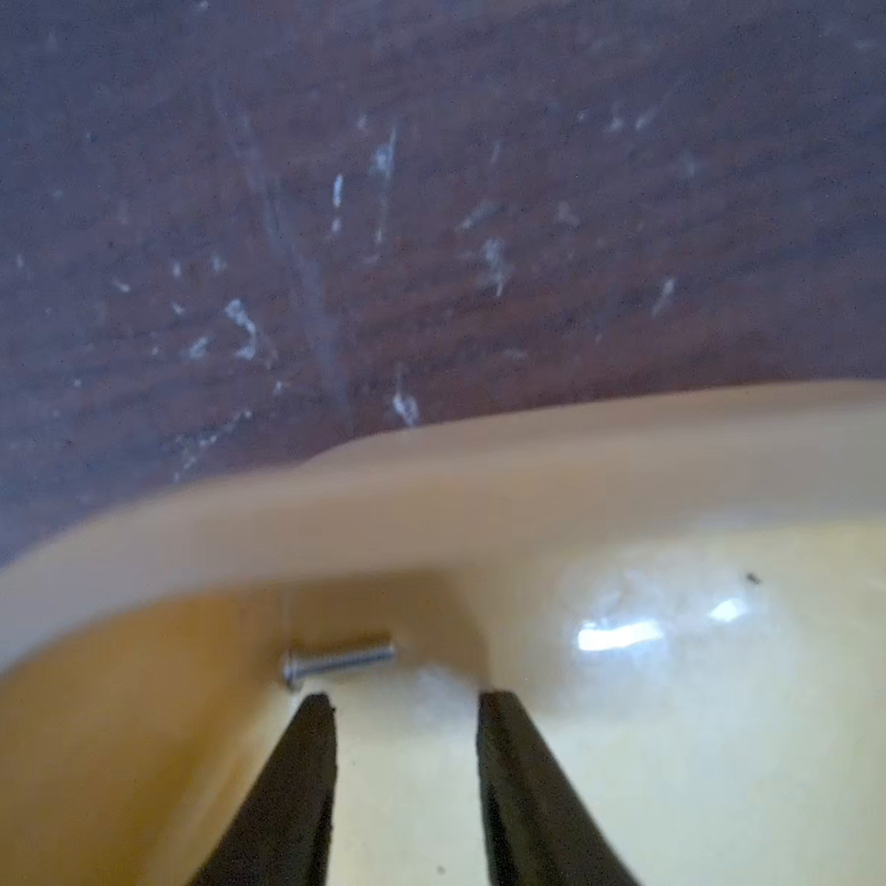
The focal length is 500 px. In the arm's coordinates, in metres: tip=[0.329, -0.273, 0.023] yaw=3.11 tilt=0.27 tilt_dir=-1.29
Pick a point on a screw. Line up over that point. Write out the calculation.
Screw: at (336, 665)
Going straight down, the gripper lands at: (403, 683)
Gap right in the image: about -0.014 m
Gap up in the image: about 0.004 m
Image right, in the arm's axes = (cos(yaw), sin(yaw)) = (cos(3.11), sin(3.11)) = (-1.000, 0.032)
Image up, in the arm's axes = (-sin(yaw), cos(yaw)) = (-0.032, -1.000)
Move = gap right * image right + gap up * image up = -0.014 * (-1.000, 0.032) + 0.004 * (-0.032, -1.000) = (0.014, -0.004) m
Goal = tip + move = (0.329, -0.273) + (0.014, -0.004) = (0.343, -0.277) m
Distance to move = sqrt(0.014^2 + (-0.004)^2) = 0.015 m
Lined up before the move (within 0.02 m)? 0.015 < 0.02, so yes
